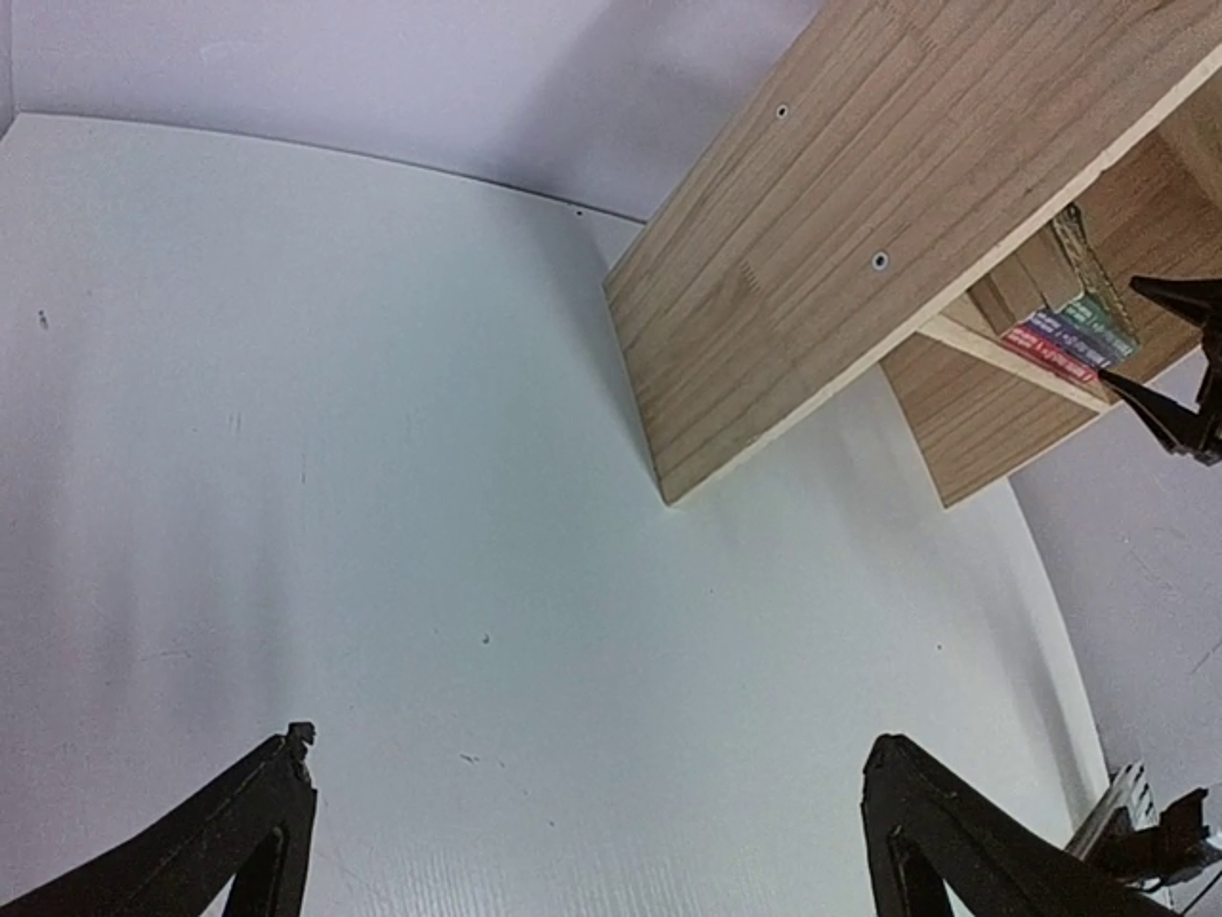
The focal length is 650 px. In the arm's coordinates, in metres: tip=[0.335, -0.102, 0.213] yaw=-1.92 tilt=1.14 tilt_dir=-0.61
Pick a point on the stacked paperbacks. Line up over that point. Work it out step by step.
Stacked paperbacks: pixel (1070, 331)
Where the gripper would land: (353, 815)
Offset right in the picture ≈ 0.320 m
Offset up in the picture ≈ 0.244 m
Picture right, in the arm's axes = (cos(yaw), sin(yaw)) = (cos(-1.92), sin(-1.92)) = (-0.342, -0.940)
Picture up, in the arm's axes = (-sin(yaw), cos(yaw)) = (0.940, -0.342)
Move = offset right × picture right + offset up × picture up = 0.320 × (-0.342, -0.940) + 0.244 × (0.940, -0.342) = (0.120, -0.384) m
Target = tip + move = (0.335, -0.102) + (0.120, -0.384) = (0.455, -0.486) m
Distance to move = √(0.120² + (-0.384)²) = 0.402 m
Lined up to begin with (within 0.02 m)? 0.402 ≥ 0.02, so no
